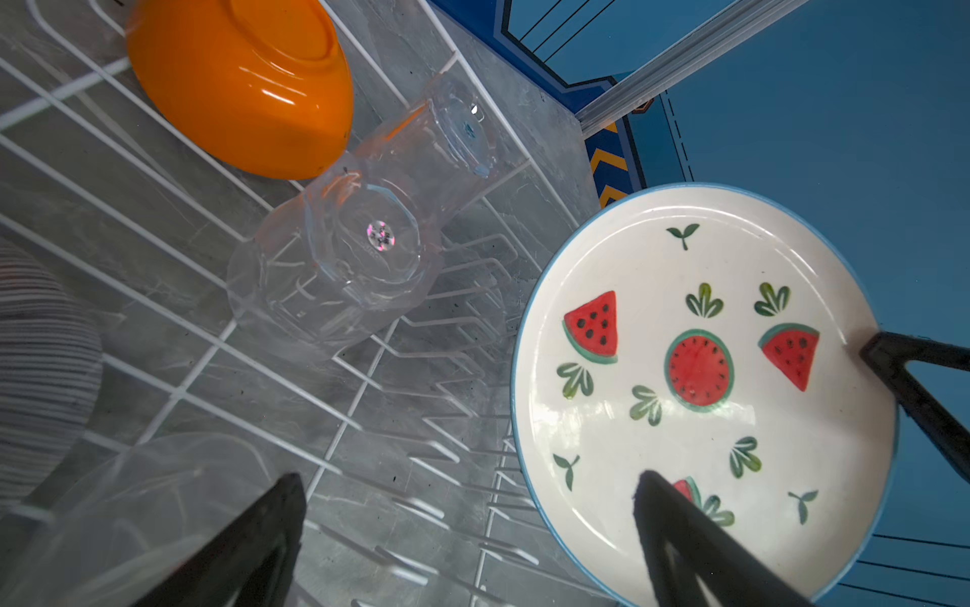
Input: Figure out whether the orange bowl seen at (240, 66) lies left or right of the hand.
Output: left
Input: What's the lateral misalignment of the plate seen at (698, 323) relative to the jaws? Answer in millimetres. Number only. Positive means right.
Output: +130
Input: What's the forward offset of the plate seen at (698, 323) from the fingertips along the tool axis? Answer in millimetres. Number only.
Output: 102
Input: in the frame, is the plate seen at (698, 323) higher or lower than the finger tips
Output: higher
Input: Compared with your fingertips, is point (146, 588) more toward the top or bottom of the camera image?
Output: bottom
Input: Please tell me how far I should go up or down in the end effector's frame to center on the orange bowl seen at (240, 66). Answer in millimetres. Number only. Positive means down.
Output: -108
